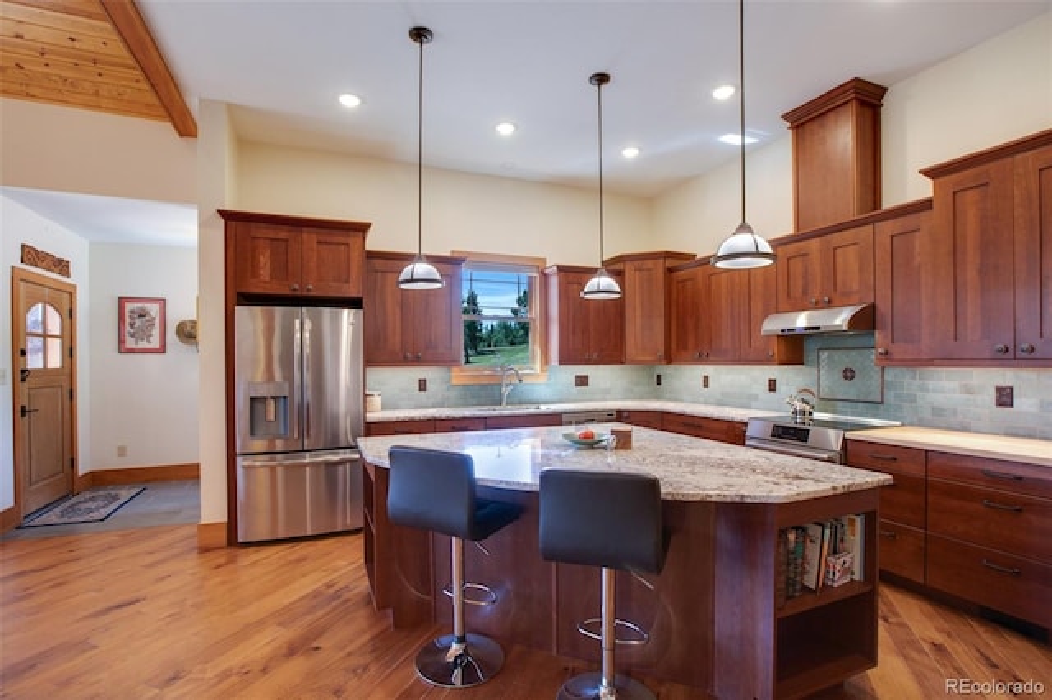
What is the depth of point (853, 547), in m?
2.006
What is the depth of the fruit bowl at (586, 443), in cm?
257.0
